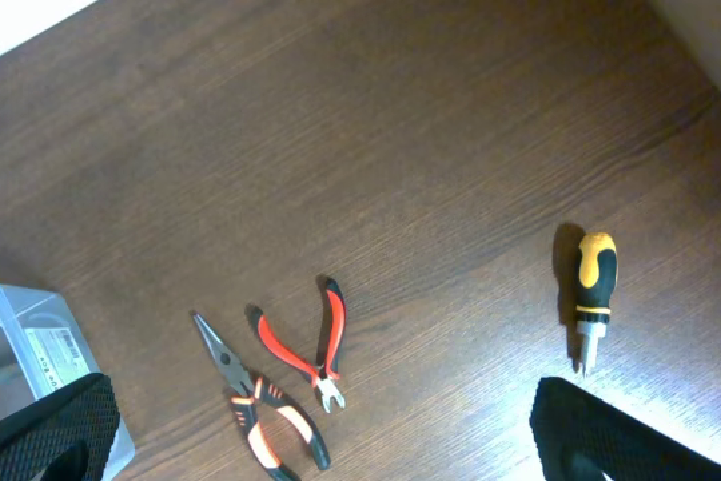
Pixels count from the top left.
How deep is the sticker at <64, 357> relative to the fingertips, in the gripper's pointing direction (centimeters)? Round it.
Approximately 19 centimeters.
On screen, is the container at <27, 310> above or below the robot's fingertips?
The container at <27, 310> appears above the robot's fingertips in the image.
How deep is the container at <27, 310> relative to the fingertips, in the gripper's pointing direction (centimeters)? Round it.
Approximately 19 centimeters.
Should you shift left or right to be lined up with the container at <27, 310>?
Looks like left.
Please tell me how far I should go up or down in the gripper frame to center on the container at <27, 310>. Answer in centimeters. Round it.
Move 11 centimeters down.
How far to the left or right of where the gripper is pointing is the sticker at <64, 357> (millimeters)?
Should be 197 millimeters to the left.
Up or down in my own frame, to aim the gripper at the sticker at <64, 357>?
Shift down.
